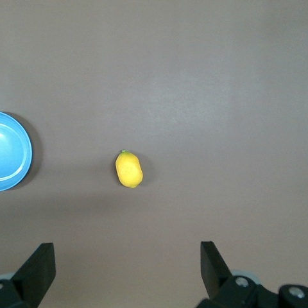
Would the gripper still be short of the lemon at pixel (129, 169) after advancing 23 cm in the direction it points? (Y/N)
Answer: Y
